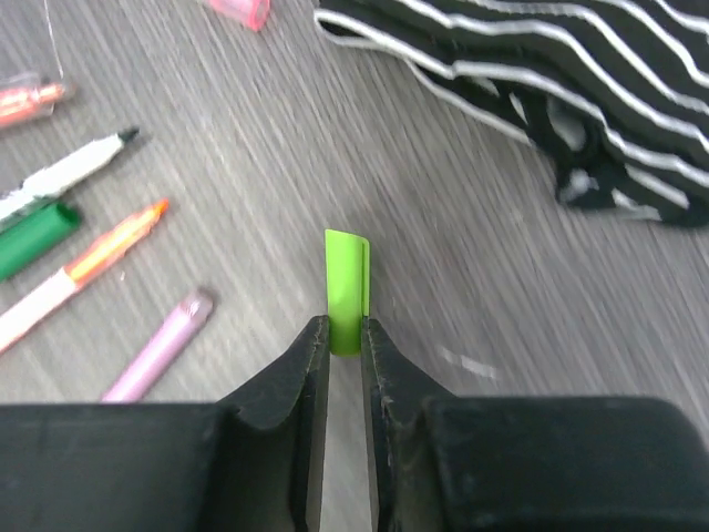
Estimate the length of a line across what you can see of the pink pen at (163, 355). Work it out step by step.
Real span ≈ 1.0 cm
Edge pixels: (149, 343), (171, 362)
Span in pixels = sqrt((171 - 149)^2 + (362 - 343)^2) = 29 px
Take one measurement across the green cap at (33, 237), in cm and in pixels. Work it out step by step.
Real span ≈ 1.3 cm
Edge pixels: (22, 221), (43, 253)
Span in pixels = sqrt((43 - 22)^2 + (253 - 221)^2) = 38 px
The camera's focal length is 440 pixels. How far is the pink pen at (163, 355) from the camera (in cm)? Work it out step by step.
Depth = focal length * real span / span in pixels = 440 * 1.0 / 29 = 15.2 cm
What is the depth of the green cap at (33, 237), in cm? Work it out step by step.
Depth = focal length * real span / span in pixels = 440 * 1.3 / 38 = 15.1 cm
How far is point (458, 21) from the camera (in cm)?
12.8
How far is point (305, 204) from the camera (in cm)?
15.7
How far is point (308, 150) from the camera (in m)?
0.154
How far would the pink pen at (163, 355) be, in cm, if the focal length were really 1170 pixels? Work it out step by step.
Depth = focal length * real span / span in pixels = 1170 * 1.0 / 29 = 40.3 cm
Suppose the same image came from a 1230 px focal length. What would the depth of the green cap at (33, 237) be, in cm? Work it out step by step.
Depth = focal length * real span / span in pixels = 1230 * 1.3 / 38 = 42.1 cm
